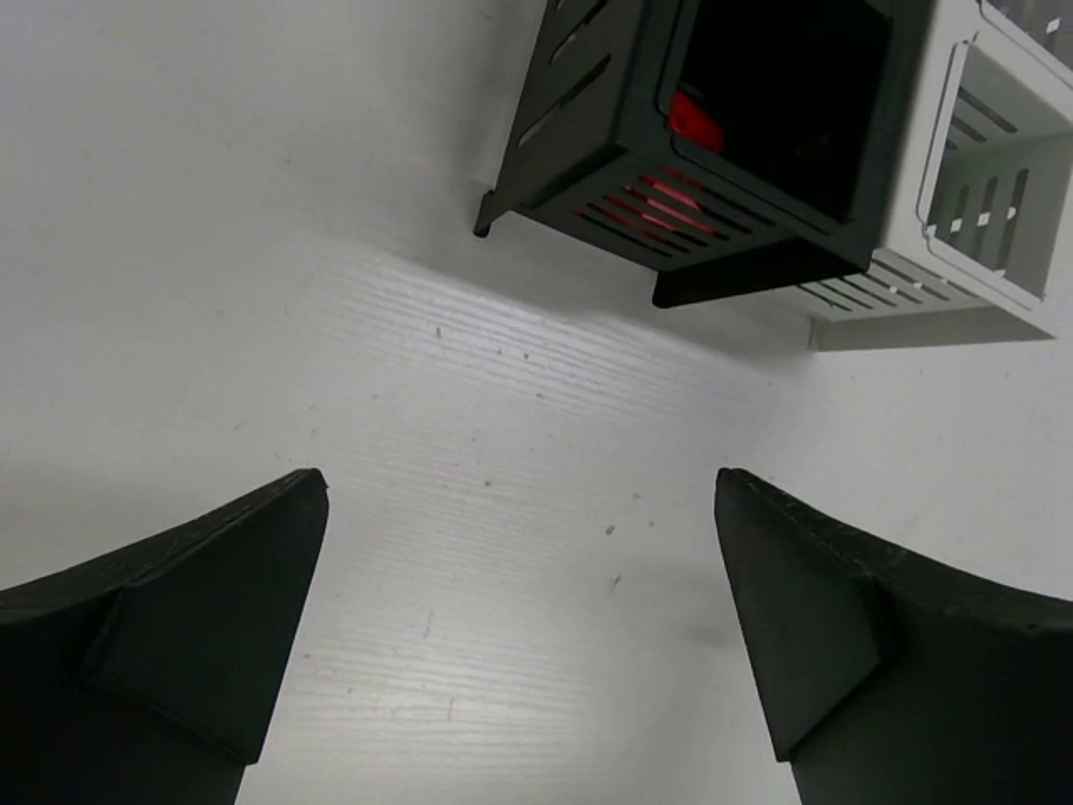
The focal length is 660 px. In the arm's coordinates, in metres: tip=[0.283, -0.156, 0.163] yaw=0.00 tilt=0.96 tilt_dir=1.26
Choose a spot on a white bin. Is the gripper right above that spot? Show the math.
White bin: pixel (963, 267)
Going straight down, the gripper lands at: (389, 450)
Error right in the image ≈ 0.186 m
Error up in the image ≈ 0.069 m
Image right, in the arm's axes = (cos(yaw), sin(yaw)) = (cos(0.00), sin(0.00)) = (1.000, 0.000)
Image up, in the arm's axes = (-sin(yaw), cos(yaw)) = (0.000, 1.000)
Move = error right * image right + error up * image up = 0.186 * (1.000, 0.000) + 0.069 * (0.000, 1.000) = (0.186, 0.069) m
Target = tip + move = (0.283, -0.156) + (0.186, 0.069) = (0.469, -0.087) m
Distance to move = sqrt(0.186^2 + 0.069^2) = 0.198 m
Lined up (within 0.02 m)? 0.198 >= 0.02, so no
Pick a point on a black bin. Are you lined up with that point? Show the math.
Black bin: pixel (755, 200)
Going straight down, the gripper lands at: (389, 450)
Error right in the image ≈ 0.089 m
Error up in the image ≈ 0.081 m
Image right, in the arm's axes = (cos(yaw), sin(yaw)) = (cos(0.00), sin(0.00)) = (1.000, 0.000)
Image up, in the arm's axes = (-sin(yaw), cos(yaw)) = (0.000, 1.000)
Move = error right * image right + error up * image up = 0.089 * (1.000, 0.000) + 0.081 * (0.000, 1.000) = (0.089, 0.081) m
Target = tip + move = (0.283, -0.156) + (0.089, 0.081) = (0.372, -0.075) m
Distance to move = sqrt(0.089^2 + 0.081^2) = 0.120 m
Lined up (within 0.02 m)? 0.120 >= 0.02, so no
